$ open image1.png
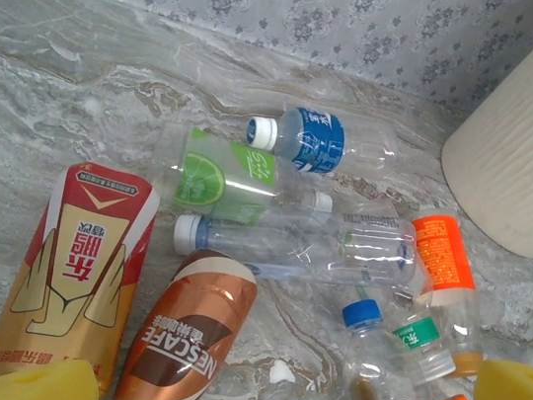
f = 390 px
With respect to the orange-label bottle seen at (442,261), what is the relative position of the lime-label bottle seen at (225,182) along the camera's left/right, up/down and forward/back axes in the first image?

19.4 cm to the left; 6.5 cm up; 5.6 cm back

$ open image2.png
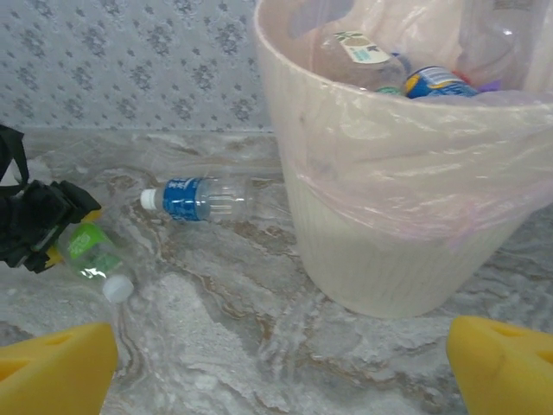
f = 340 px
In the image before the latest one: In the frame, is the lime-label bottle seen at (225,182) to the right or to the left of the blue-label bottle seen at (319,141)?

left

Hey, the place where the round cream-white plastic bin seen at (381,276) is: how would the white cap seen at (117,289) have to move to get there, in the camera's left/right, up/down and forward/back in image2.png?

28.8 cm to the right; 3.9 cm up; 11.3 cm back

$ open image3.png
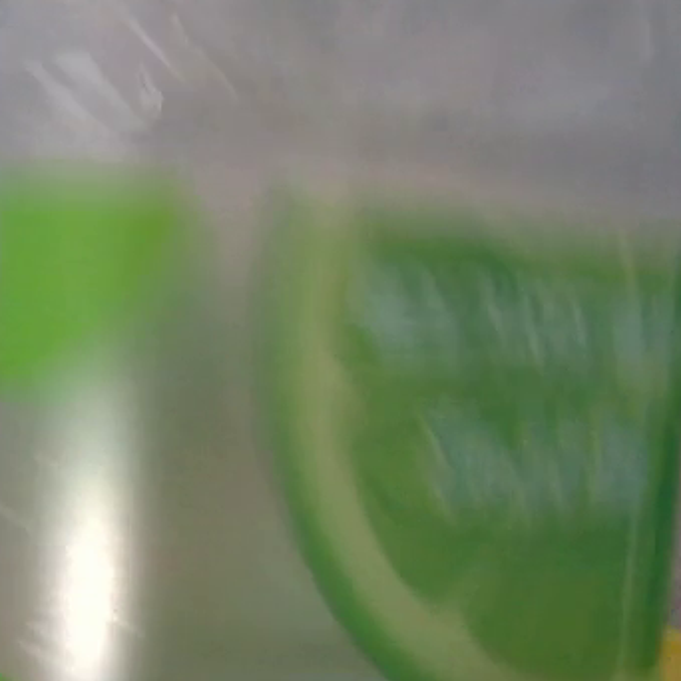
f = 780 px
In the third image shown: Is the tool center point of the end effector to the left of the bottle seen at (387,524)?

yes

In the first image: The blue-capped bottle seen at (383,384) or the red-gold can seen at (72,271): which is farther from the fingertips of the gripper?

the blue-capped bottle

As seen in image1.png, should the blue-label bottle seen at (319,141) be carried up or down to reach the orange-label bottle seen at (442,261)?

down

